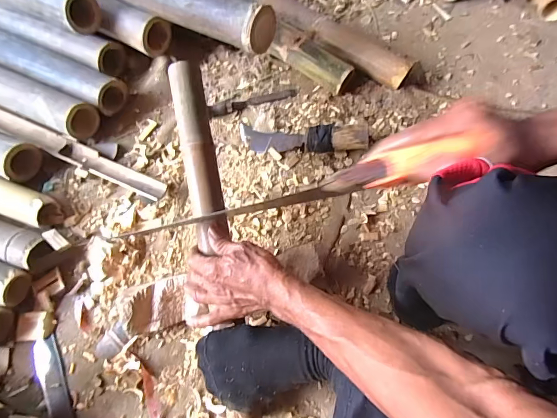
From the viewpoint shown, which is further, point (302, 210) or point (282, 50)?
point (282, 50)

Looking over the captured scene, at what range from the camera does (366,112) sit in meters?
0.70

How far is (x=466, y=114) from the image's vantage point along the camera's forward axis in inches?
12.97

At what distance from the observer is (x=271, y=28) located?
0.61 meters

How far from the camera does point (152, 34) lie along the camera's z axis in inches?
27.67

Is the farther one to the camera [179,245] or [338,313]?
[179,245]

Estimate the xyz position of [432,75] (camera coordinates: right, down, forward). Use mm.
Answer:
(302, -261, 731)

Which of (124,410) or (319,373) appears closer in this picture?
(319,373)

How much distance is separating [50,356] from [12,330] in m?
0.08

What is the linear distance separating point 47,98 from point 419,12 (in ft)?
2.50

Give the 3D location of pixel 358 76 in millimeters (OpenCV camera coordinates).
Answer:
(157, -260, 728)

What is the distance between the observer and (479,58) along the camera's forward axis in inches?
29.16

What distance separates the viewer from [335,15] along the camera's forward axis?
2.680 ft

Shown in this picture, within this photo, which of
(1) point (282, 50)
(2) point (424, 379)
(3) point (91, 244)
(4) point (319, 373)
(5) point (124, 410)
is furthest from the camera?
(1) point (282, 50)

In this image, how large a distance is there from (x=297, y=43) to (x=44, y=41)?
0.52 meters

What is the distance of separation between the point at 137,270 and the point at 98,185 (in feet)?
0.62

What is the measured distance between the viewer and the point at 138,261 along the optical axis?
0.60m

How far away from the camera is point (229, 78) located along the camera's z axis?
0.75m

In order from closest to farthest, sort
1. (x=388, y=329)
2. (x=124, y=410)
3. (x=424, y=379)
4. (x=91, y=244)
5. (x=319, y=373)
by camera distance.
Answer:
(x=424, y=379) < (x=388, y=329) < (x=319, y=373) < (x=124, y=410) < (x=91, y=244)

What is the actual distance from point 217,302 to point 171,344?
0.14 meters

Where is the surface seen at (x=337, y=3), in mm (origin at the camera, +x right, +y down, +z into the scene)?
(131, -455, 824)

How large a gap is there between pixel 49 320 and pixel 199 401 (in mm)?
266

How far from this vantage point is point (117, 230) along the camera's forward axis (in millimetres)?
614
